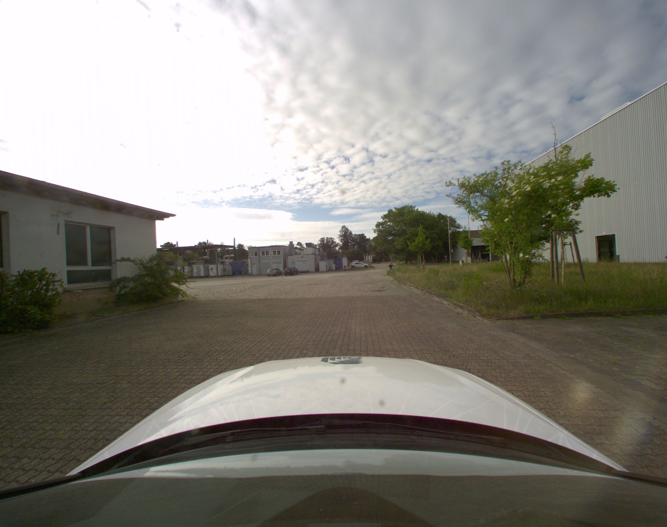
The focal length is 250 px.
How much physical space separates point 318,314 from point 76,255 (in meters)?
8.74

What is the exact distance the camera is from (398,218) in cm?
6853

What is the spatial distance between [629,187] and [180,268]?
120ft

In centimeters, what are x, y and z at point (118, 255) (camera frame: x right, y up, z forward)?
(-886, 25, 1008)

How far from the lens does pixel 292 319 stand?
691cm

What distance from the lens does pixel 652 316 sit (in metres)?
5.28

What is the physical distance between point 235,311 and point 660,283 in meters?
12.5

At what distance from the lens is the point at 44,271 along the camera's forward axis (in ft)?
20.9

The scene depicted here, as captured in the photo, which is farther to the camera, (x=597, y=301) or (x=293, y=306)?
(x=293, y=306)

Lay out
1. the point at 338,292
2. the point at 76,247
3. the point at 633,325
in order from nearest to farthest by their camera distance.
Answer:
the point at 633,325 < the point at 76,247 < the point at 338,292

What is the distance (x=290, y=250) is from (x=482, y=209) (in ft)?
152

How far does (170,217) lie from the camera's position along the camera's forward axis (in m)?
12.2

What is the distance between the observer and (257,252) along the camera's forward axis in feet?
171

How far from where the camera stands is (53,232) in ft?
26.0

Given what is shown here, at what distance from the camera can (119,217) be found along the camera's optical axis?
10.2 meters

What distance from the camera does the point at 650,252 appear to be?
70.7 feet

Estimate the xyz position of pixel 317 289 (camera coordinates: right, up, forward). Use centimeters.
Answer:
(-129, -167, 1563)

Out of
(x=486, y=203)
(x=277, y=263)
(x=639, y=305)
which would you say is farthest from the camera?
(x=277, y=263)

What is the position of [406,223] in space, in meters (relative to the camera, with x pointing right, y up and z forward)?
(18.46, 10.26, 67.74)

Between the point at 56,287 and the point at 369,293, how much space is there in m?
11.3

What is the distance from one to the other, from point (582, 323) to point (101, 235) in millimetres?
15053

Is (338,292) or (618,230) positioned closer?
(338,292)

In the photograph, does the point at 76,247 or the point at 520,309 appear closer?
the point at 520,309
